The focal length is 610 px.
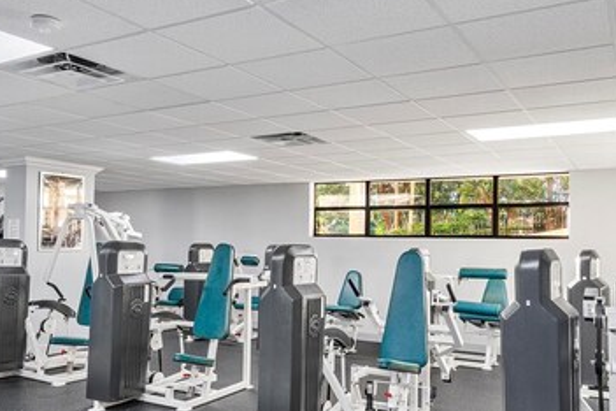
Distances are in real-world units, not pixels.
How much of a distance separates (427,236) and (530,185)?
1.57 metres

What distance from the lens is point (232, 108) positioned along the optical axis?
180 inches

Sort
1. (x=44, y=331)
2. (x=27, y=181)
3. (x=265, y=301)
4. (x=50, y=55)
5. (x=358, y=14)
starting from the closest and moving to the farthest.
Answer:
(x=358, y=14), (x=50, y=55), (x=265, y=301), (x=44, y=331), (x=27, y=181)

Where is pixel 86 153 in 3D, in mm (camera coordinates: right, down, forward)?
(-2542, -591, 6907)

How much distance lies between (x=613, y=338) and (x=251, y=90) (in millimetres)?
2626

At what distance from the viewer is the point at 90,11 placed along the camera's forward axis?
2.73 metres

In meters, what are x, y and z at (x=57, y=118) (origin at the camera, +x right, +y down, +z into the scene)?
(-2.09, -0.72, 5.01)

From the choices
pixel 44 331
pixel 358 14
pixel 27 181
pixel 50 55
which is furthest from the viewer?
pixel 27 181

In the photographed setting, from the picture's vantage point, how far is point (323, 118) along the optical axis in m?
4.91

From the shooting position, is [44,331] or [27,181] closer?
[44,331]

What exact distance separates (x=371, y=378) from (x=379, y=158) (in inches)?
115

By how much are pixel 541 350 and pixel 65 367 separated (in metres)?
5.22

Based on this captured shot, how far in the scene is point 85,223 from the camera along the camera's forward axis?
7.98 m

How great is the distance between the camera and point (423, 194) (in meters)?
9.06

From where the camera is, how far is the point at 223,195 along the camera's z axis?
1053 centimetres

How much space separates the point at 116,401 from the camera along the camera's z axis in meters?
4.89

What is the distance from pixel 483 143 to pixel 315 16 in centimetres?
359

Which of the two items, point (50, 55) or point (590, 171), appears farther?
point (590, 171)

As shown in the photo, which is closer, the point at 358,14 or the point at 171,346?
the point at 358,14

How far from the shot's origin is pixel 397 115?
4.78 m

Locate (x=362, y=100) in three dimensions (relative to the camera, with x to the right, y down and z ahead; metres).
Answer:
(0.38, -0.74, 4.35)

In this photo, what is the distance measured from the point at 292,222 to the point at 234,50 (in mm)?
6669

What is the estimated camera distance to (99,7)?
8.84 ft
